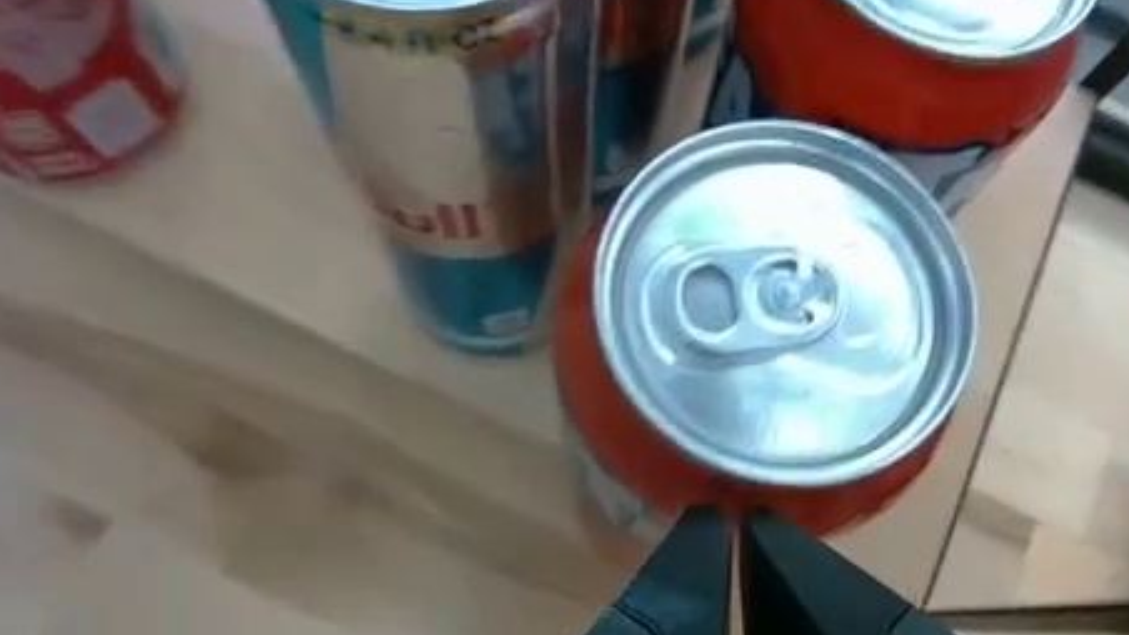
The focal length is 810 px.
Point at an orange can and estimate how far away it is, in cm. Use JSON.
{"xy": [768, 328], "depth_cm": 11.2}
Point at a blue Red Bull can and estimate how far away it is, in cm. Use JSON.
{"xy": [440, 53], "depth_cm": 11.0}
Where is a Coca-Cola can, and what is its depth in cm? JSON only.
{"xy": [31, 48], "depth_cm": 18.5}
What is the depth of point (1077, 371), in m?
0.302
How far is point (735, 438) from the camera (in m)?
0.110
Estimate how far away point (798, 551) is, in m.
0.088
